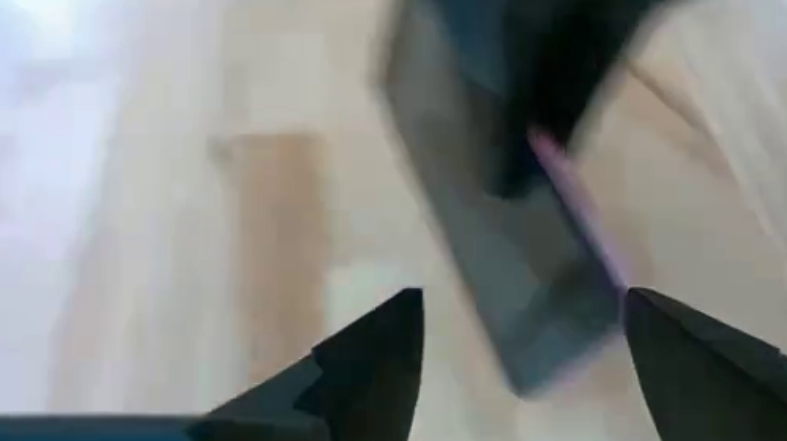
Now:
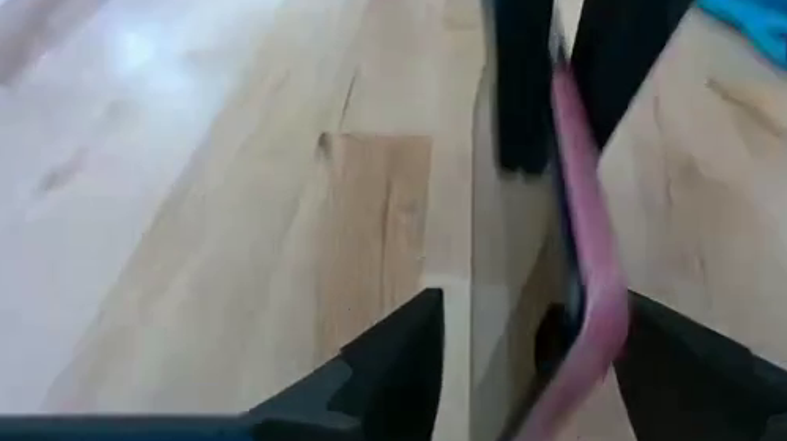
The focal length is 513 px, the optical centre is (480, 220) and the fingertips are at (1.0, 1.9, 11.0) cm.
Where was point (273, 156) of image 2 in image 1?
[171, 170]
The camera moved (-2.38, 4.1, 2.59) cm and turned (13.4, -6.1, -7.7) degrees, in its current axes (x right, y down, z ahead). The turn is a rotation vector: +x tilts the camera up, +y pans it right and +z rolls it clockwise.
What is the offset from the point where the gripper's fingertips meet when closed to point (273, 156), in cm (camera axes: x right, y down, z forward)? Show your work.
Same point in image 1: (171, 170)
Lens distortion: small
Without the rotation = (171, 170) rotated by (-13.4, 6.1, 7.7) degrees = (243, 255)
Shift in y = 255 − 156 = 99 px
Pixels from centre = 255 − 220 = 35 px
Depth = (focal length × move down − pixels from centre × move ahead) / shift = (513 × 4.1 − 35 × 2.59) / 99 = (2103.3 − 90.65) / 99 = 2012.65 / 99 = 20.3 cm
Right of the camera = (x − centre x) × depth / focal length = (273 − 480) × 20.3 / 513 = -8.2 cm
Down from the camera = (y − centre y) × depth / focal length = (156 − 220) × 20.3 / 513 = -2.5 cm
From the fingertips = (right, down, depth) − fingertips = (-8.2, -2.5, 20.3) − (1.0, 1.9, 11.0) = (-9.2, -4.4, 9.3) cm
Is that point where the fingertips would close? no
